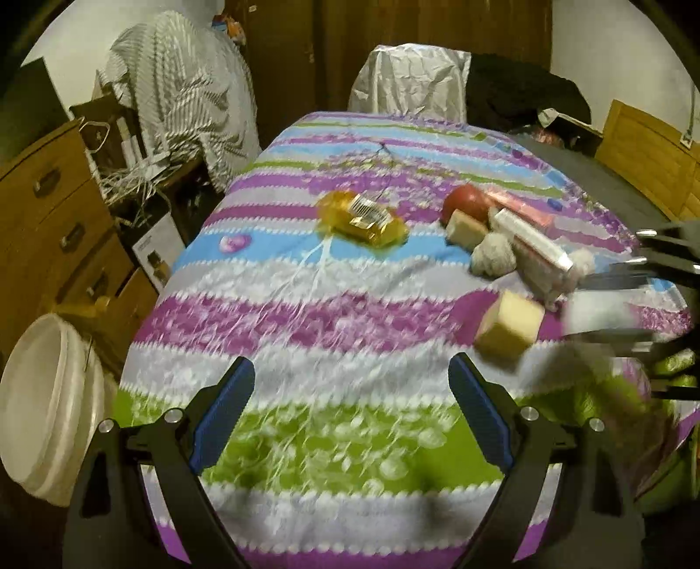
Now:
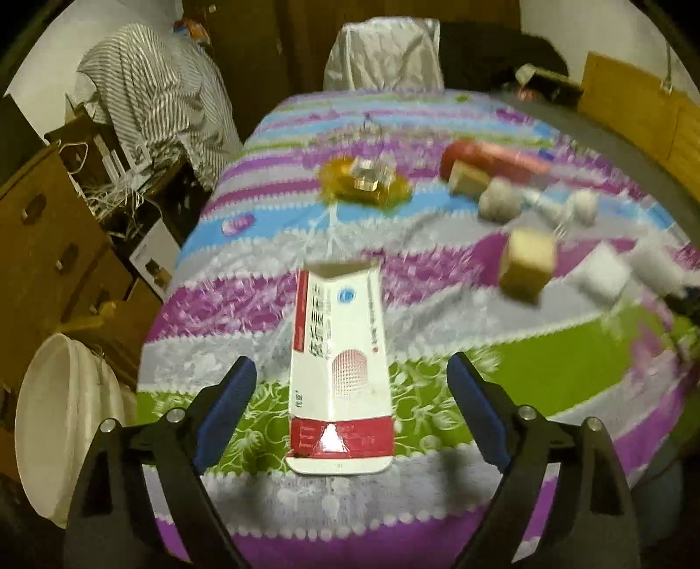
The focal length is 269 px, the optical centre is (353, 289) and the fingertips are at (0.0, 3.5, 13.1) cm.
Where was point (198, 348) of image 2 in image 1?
[179, 360]
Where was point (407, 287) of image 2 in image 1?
[382, 335]
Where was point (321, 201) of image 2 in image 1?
[318, 232]
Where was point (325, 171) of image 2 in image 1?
[326, 202]
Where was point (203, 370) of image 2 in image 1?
[180, 382]
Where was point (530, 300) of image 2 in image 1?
[506, 366]
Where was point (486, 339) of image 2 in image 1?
[447, 398]
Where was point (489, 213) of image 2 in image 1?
[480, 267]
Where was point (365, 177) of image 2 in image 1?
[361, 216]
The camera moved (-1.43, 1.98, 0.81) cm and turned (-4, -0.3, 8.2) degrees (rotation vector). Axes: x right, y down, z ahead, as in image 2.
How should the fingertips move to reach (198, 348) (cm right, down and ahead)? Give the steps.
In image 1: (179, 360)
Lens distortion: too large to triangulate
Depth by eye: about 17.8 cm
Right of the camera: about -11.8 cm
Down from the camera: about 4.5 cm
Offset = (right, down, depth) - fingertips = (-11.8, 4.5, 17.8) - (0.0, 3.5, 13.1) = (-11.8, 1.0, 4.7) cm
Between the fingers? no
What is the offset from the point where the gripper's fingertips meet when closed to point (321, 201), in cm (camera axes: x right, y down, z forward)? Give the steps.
In image 1: (318, 232)
Lens distortion: too large to triangulate
Depth by eye: about 30.7 cm
Right of the camera: about -3.7 cm
Down from the camera: about -10.6 cm
Offset = (right, down, depth) - fingertips = (-3.7, -10.6, 30.7) - (0.0, 3.5, 13.1) = (-3.7, -14.1, 17.6) cm
Between the fingers? no
